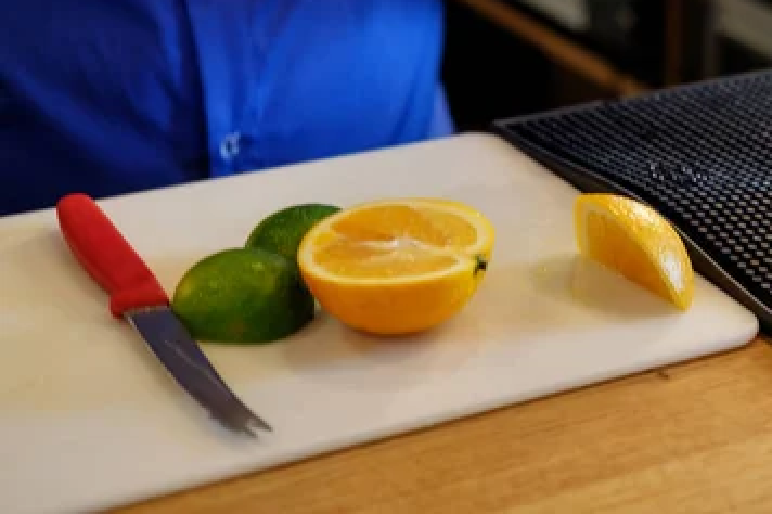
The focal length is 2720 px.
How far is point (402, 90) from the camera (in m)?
1.498
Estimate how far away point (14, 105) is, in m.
1.381
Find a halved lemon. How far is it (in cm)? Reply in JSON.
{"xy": [397, 263], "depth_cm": 100.3}
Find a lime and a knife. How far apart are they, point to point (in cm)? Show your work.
Lime: pixel (243, 298), depth ≈ 99.9 cm
Knife: pixel (148, 309), depth ≈ 101.9 cm
Difference across the image ≈ 3.9 cm
Depth difference = 101.9 - 99.9 = 2.0 cm
Distance = √(difference across the image² + depth difference²) = √(3.9² + 2.0²) = 4.4 cm
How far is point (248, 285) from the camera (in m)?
1.001
